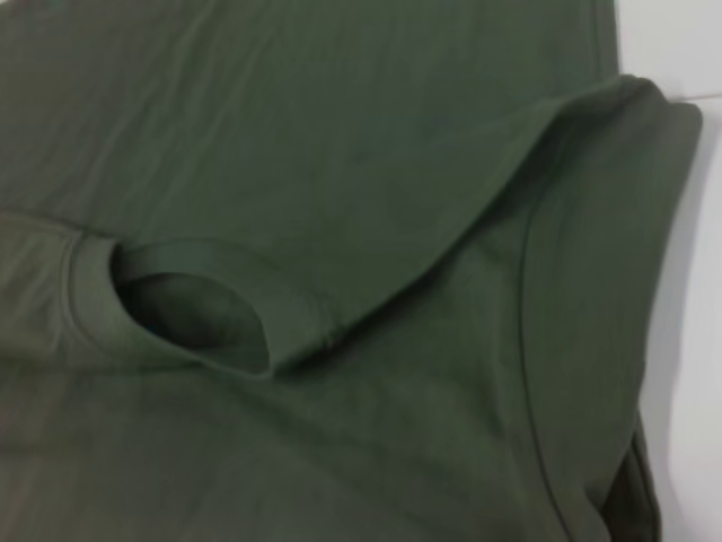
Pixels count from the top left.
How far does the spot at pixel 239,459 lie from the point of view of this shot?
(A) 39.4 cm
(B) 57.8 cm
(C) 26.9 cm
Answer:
C
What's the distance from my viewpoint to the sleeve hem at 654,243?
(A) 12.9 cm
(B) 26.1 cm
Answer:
B
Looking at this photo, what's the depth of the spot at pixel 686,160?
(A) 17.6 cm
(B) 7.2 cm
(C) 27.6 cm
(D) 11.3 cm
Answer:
C
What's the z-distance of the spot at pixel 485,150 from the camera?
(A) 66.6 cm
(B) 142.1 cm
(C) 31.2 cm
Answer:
C
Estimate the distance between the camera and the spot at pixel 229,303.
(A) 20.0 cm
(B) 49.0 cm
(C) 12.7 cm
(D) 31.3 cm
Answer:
D
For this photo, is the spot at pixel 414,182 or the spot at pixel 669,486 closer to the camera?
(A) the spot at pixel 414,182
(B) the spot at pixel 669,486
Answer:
B
